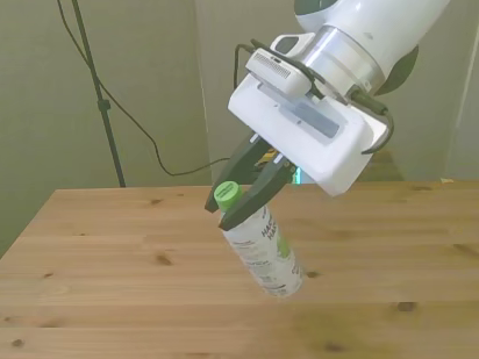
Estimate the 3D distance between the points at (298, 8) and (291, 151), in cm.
18.3
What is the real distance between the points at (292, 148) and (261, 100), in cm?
9.2
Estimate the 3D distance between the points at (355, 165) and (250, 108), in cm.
15.8
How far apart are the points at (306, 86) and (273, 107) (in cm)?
4.4
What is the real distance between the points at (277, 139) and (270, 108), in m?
0.05
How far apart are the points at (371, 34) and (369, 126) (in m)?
0.09
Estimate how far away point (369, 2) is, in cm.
43.5
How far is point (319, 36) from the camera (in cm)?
45.7
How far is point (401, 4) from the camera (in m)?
0.43
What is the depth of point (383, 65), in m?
0.45
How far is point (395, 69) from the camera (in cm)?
55.3
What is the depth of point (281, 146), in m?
0.47
